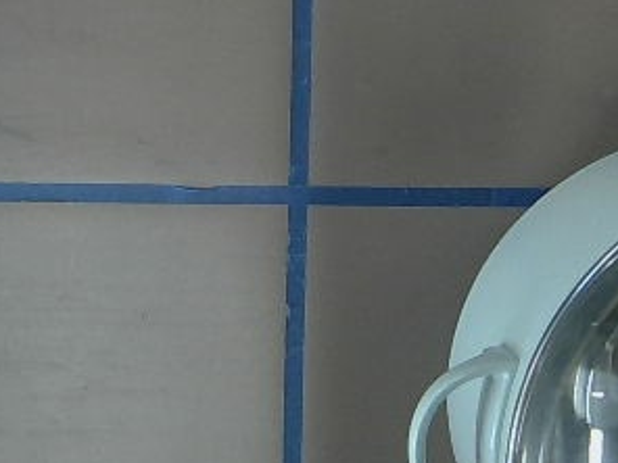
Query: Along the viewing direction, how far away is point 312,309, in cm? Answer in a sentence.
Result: Point 312,309 has a depth from the camera of 50.2 cm.
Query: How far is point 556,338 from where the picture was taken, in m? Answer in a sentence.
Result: Point 556,338 appears at a camera distance of 0.371 m.
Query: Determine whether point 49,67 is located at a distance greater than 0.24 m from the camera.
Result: yep
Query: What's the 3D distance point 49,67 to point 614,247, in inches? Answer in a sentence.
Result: Point 49,67 and point 614,247 sit about 11.0 in from each other.
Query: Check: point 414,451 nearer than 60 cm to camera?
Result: yep
